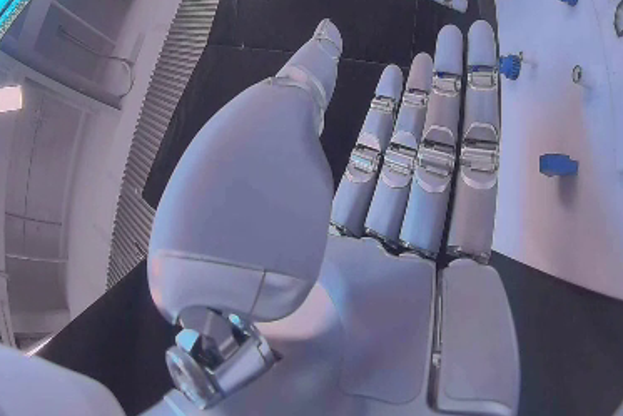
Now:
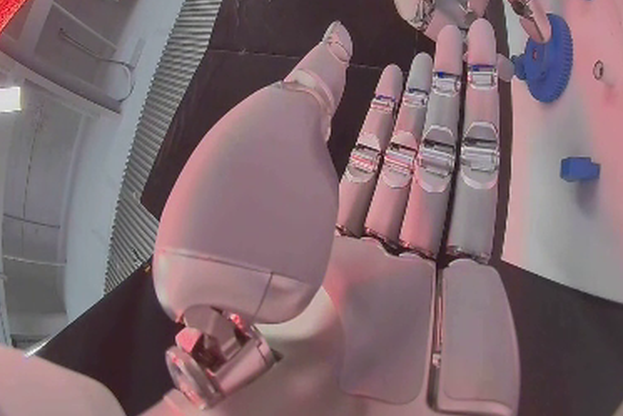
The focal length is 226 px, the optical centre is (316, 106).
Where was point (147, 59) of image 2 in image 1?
[147, 54]
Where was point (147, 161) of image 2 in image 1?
[148, 156]
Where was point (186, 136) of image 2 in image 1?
[186, 130]
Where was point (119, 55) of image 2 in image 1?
[118, 51]
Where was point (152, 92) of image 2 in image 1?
[152, 88]
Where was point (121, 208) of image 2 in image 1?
[122, 203]
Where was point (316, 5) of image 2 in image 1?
[314, 1]
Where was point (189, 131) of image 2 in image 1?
[189, 125]
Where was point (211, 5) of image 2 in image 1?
[210, 0]
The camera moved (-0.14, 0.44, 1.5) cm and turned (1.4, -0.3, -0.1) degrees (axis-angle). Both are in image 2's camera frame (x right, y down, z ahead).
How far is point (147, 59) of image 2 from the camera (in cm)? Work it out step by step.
In image 1: (147, 54)
Lens distortion: too large to triangulate
Depth by eye ≈ 129.3 cm
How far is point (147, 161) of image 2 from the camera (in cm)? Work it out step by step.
In image 1: (148, 156)
Lens distortion: too large to triangulate
Depth by eye ≈ 105.1 cm
